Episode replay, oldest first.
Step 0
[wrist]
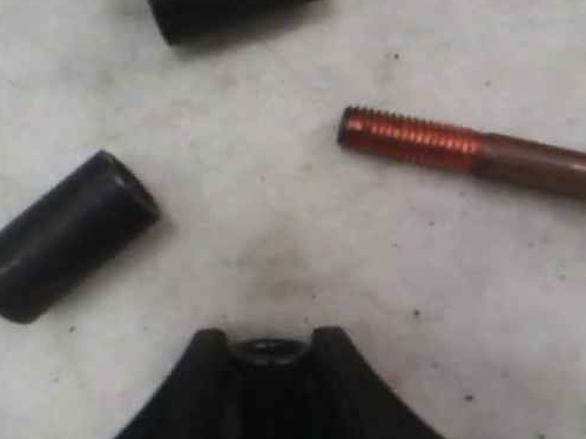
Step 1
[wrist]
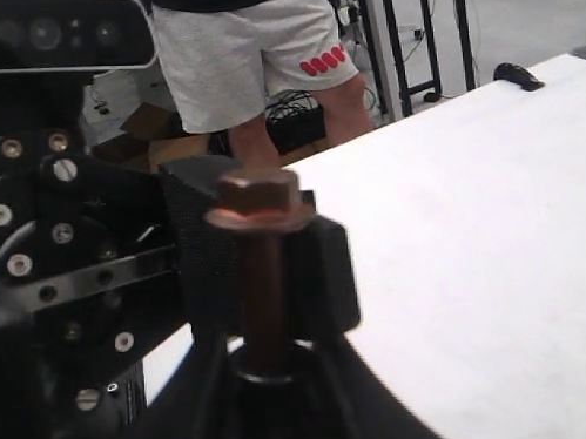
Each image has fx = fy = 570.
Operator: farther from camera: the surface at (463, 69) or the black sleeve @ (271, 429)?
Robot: surface at (463, 69)
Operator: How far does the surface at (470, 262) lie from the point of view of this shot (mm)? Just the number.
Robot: 490
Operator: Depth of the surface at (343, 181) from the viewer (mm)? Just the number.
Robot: 659
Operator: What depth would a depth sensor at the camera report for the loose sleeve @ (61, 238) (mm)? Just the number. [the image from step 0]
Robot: 96
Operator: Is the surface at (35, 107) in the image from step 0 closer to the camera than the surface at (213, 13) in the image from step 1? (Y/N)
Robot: Y
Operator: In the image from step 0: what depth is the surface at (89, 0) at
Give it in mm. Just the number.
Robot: 107
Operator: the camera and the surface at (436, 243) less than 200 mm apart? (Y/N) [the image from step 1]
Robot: N
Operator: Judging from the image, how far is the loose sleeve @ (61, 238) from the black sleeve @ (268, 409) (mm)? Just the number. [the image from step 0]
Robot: 47
